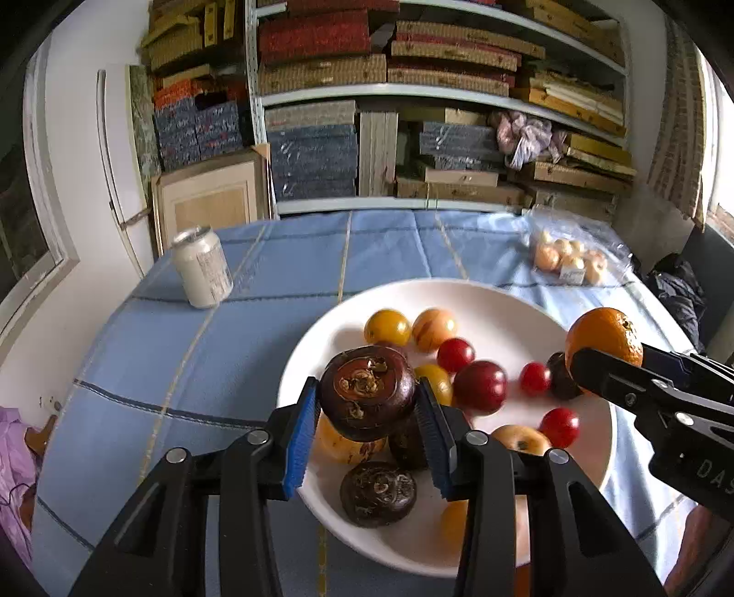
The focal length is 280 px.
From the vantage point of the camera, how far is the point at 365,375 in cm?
11.0

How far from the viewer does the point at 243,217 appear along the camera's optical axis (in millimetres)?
1086

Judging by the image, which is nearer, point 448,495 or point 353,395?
point 448,495

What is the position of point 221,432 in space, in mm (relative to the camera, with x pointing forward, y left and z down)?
(189, 118, 96)

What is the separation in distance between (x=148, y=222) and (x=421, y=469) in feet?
5.153

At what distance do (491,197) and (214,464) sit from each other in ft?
4.497

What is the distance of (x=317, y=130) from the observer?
3.297 feet

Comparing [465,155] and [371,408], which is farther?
[465,155]

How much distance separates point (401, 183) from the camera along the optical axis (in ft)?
3.760

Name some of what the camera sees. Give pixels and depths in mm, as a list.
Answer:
- white bowl [499, 296]: 262 mm
- dark fruit [367, 392]: 105 mm
- can [202, 269]: 278 mm

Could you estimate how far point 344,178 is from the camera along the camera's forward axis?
1.155 meters

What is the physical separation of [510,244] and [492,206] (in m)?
0.909

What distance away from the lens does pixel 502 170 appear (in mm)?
1074

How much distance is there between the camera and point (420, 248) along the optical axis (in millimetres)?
403

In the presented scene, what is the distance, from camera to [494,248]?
1.320 ft

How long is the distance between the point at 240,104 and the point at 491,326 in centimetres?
135.8

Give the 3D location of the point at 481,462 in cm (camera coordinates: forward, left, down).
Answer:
(6.6, -3.1, 4.1)

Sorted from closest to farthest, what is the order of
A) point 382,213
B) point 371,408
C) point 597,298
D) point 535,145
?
point 371,408, point 597,298, point 382,213, point 535,145
